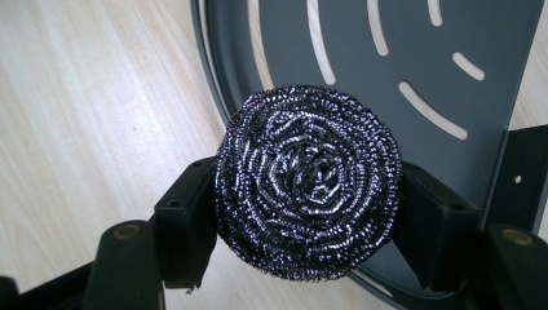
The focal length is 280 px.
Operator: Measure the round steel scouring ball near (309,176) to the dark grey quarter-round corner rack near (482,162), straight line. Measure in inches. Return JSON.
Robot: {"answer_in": 6.9}
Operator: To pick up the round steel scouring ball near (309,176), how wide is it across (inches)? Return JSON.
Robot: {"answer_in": 1.8}
